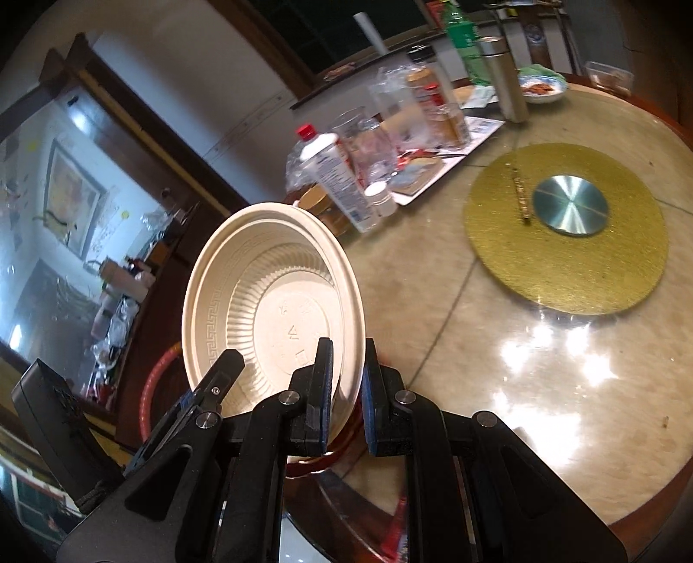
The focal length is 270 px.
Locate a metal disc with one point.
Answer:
[570, 204]

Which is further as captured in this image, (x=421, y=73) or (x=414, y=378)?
(x=421, y=73)

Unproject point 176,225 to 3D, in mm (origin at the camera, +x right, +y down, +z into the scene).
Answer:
(-833, -287, 1126)

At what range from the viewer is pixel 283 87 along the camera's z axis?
47.26 inches

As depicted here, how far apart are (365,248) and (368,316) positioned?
0.13 metres

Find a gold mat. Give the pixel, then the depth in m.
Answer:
(563, 269), 0.226 m

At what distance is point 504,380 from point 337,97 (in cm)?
156.5

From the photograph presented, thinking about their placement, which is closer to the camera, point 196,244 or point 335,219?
point 335,219

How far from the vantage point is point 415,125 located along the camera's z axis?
16.80 inches

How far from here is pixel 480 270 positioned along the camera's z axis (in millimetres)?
312

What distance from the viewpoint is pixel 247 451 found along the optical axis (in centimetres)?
5.6

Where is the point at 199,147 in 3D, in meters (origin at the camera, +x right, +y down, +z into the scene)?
(-0.995, -0.937, 1.474)

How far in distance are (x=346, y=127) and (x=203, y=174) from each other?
1.38 metres

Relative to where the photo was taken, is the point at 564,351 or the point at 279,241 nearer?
the point at 279,241

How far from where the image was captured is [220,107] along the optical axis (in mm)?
1272

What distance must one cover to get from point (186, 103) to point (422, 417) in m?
1.93

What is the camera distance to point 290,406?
3.01 inches

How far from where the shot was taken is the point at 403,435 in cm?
6.9

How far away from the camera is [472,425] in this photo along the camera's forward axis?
0.219 ft
